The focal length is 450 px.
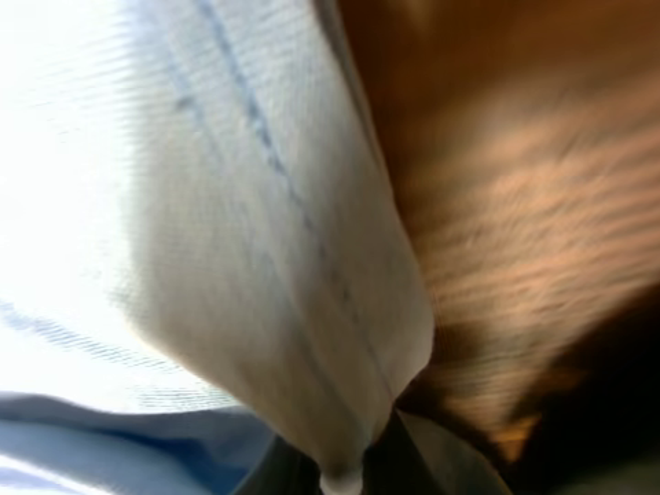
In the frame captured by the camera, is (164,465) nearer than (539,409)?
No

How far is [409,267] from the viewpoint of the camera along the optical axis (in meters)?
0.079

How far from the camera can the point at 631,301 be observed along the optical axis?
76mm

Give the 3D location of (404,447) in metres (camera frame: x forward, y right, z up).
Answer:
(0.065, 0.011, -0.029)

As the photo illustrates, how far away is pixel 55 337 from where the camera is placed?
0.107 metres

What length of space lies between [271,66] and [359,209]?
0.083ft

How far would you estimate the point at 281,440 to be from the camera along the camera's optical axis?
6.7 cm

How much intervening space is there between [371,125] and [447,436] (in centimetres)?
9.6

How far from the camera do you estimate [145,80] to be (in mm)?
62

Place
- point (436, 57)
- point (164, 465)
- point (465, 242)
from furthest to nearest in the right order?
point (164, 465)
point (465, 242)
point (436, 57)

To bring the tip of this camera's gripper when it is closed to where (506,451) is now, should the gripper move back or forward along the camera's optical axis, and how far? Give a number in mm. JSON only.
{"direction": "forward", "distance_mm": 31}

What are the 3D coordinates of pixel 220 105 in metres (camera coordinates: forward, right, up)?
(0.063, -0.015, 0.020)

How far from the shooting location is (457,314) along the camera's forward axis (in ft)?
0.285

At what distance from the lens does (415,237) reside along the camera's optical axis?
0.245 ft

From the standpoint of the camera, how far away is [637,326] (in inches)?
3.17

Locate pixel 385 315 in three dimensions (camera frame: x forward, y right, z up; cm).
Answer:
(8.5, 1.1, -1.3)

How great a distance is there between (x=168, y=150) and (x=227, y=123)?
1.2 centimetres

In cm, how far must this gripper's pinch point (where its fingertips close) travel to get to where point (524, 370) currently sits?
4.1

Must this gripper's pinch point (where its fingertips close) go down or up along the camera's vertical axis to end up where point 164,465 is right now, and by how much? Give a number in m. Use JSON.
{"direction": "down", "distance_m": 0.030}

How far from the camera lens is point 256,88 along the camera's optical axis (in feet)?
0.198

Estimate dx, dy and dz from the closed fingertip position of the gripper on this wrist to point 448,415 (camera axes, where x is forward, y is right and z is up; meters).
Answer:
(0.022, 0.030, -0.010)

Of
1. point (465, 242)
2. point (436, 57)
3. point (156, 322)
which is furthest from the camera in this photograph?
point (156, 322)

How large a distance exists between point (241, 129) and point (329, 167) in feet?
0.046

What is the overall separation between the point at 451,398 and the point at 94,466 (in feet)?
0.348

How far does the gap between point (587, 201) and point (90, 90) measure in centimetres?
7.3

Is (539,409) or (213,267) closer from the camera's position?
(213,267)
